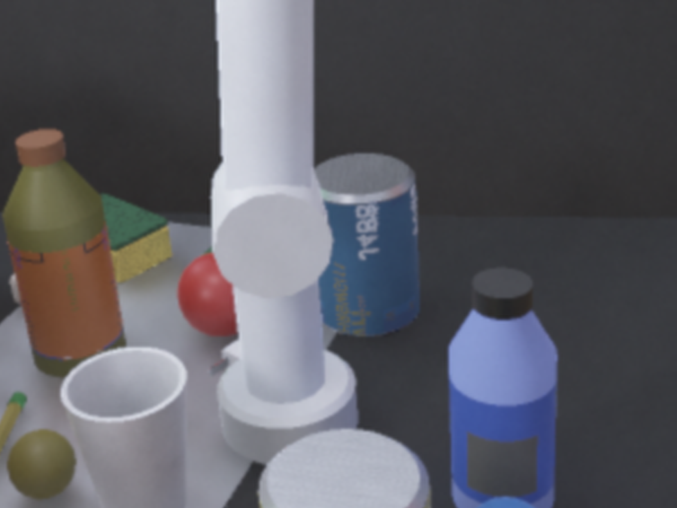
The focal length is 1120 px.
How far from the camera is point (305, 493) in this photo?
0.49m

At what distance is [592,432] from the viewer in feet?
2.26

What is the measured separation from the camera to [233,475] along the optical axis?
0.67m

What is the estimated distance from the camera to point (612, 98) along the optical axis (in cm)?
99.2

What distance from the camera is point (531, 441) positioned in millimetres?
595

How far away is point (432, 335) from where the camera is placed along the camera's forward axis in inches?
31.01

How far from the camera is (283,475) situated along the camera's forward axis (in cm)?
49.8
